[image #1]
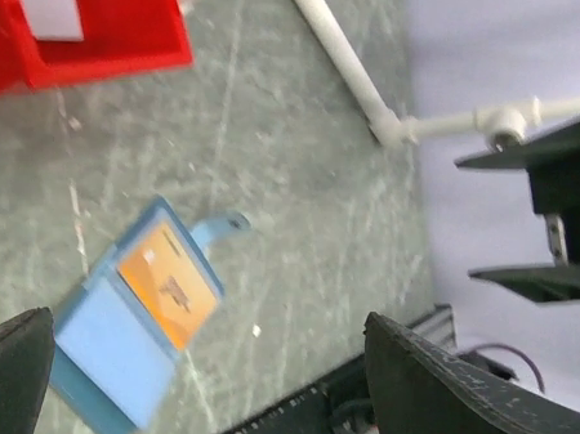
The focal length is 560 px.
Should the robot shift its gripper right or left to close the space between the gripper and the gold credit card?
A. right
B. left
B. left
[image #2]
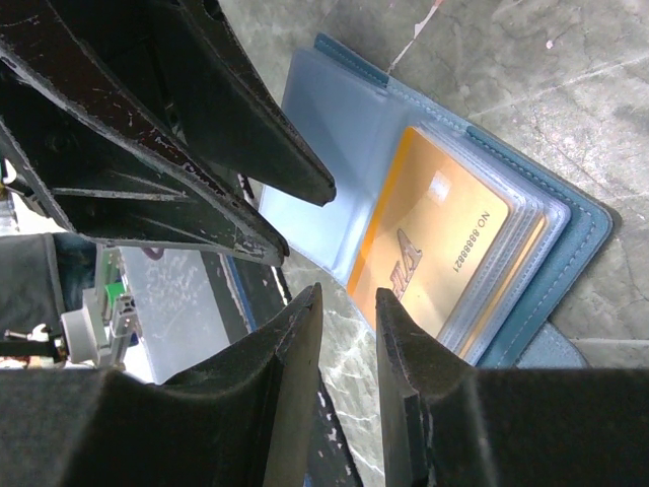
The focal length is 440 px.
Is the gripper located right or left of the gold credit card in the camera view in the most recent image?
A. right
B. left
B. left
